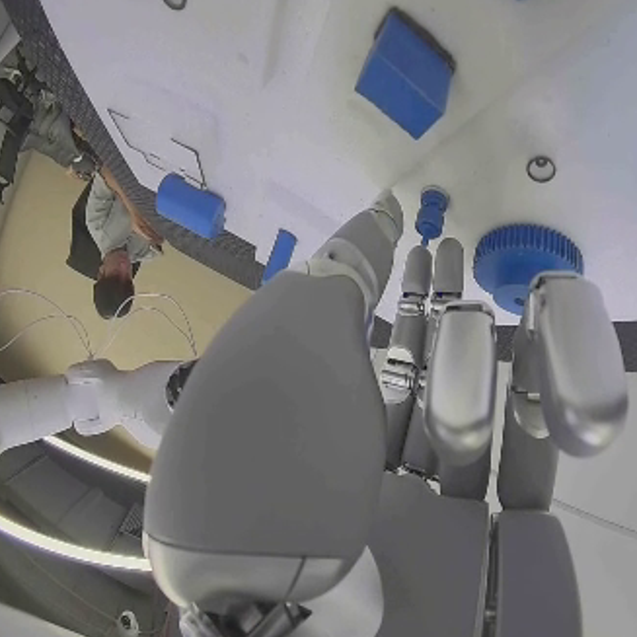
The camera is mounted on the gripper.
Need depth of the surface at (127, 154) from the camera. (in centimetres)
Approximately 21.3 cm.

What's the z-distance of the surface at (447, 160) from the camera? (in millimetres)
Approximately 88 mm.

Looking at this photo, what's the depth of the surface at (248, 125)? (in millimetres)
Approximately 120 mm.

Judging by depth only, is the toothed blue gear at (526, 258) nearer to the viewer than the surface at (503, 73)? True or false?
False.

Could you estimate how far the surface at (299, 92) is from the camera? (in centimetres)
Approximately 9.1 cm.

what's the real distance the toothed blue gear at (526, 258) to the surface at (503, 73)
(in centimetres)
Approximately 6.9 cm.

